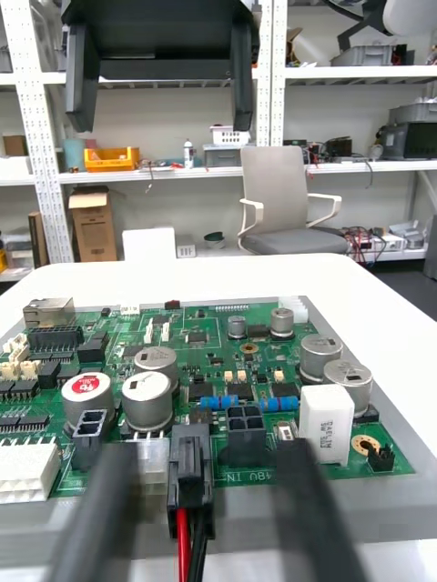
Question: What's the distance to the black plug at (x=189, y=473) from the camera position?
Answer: Somewhere near 102 mm.

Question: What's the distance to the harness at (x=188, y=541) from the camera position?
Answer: Somewhere near 94 mm.

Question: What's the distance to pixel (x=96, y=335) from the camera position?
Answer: Somewhere near 201 mm.

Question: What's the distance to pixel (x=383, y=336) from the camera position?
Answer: Somewhere near 490 mm.

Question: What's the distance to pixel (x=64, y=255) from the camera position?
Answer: Somewhere near 2431 mm.

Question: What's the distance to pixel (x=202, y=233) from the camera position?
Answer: Somewhere near 2875 mm.

